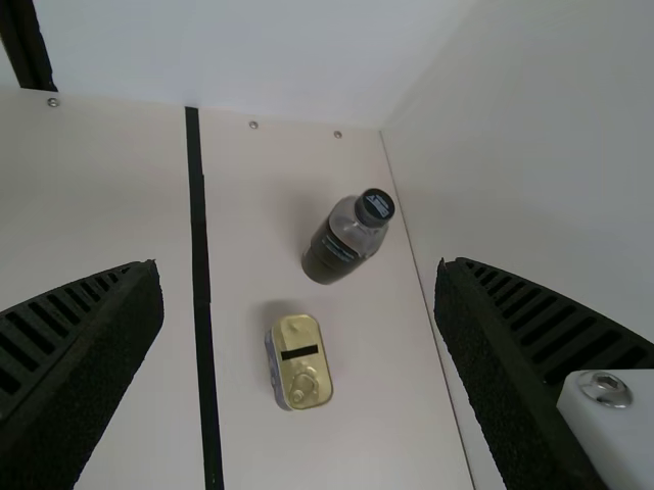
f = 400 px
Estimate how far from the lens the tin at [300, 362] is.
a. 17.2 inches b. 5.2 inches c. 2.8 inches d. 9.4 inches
a. 17.2 inches

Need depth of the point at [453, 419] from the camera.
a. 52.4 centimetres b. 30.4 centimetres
a. 52.4 centimetres

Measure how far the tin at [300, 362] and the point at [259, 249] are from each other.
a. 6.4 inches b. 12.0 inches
a. 6.4 inches

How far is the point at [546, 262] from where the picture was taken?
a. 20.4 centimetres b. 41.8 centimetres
b. 41.8 centimetres

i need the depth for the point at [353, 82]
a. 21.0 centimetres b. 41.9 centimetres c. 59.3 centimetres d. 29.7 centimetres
c. 59.3 centimetres

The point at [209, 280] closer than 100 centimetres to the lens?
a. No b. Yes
b. Yes

